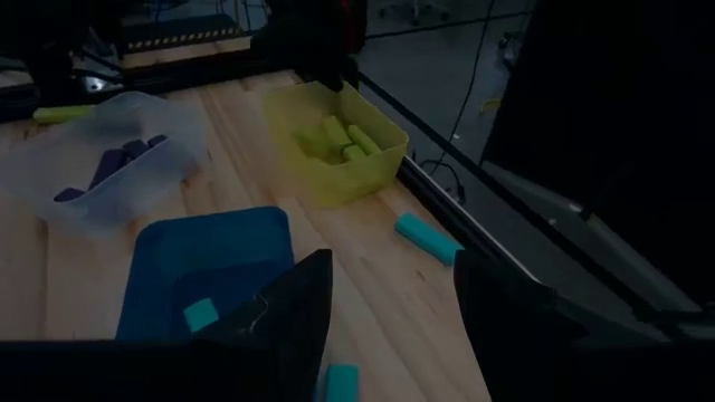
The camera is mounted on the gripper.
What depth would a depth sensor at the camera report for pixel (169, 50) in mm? approximately 716 millimetres
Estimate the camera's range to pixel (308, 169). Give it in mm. approximately 420 millimetres
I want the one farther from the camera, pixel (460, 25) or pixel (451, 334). pixel (460, 25)
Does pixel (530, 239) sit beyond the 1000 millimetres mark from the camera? yes
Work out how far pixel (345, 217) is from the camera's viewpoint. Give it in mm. approximately 427 millimetres
